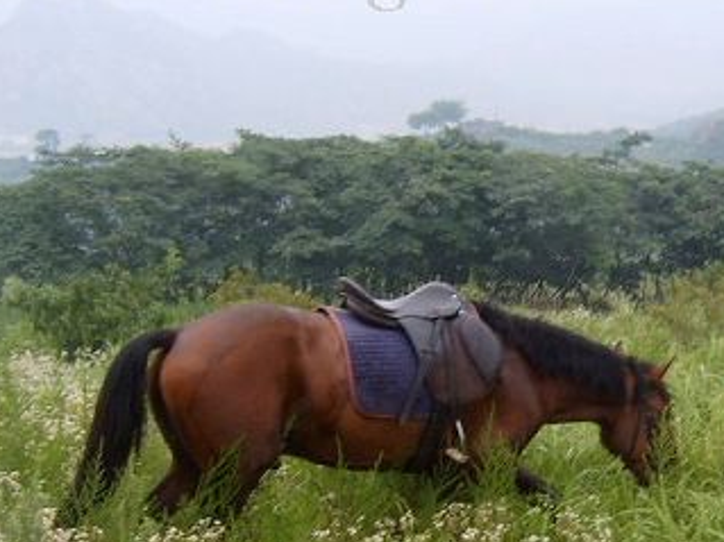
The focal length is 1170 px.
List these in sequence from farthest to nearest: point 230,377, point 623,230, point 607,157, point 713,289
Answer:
point 607,157, point 623,230, point 713,289, point 230,377

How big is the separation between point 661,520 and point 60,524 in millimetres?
2408

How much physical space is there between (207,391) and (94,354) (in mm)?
6370

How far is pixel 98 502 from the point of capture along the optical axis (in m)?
4.60

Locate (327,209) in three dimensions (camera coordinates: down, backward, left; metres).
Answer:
(-1.04, -20.15, 0.57)

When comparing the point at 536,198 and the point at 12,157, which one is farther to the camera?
the point at 12,157

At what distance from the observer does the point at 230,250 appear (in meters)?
19.3

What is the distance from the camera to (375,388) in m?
4.77

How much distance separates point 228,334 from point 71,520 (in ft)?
2.97

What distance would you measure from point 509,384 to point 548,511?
61 cm

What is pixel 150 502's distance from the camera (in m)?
4.69

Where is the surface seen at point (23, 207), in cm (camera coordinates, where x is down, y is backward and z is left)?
(-96, -1858, 514)

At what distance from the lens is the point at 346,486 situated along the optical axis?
16.9 ft

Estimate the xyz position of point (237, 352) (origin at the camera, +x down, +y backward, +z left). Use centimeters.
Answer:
(32, -461, 48)

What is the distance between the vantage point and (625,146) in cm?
3467

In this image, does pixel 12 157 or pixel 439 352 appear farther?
pixel 12 157

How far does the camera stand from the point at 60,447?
5.51 metres

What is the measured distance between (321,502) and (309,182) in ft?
53.6

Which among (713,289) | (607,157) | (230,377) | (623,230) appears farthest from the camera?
(607,157)

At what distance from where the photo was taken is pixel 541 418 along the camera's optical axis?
204 inches

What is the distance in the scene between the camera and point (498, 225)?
20738mm

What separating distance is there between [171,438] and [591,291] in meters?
15.7
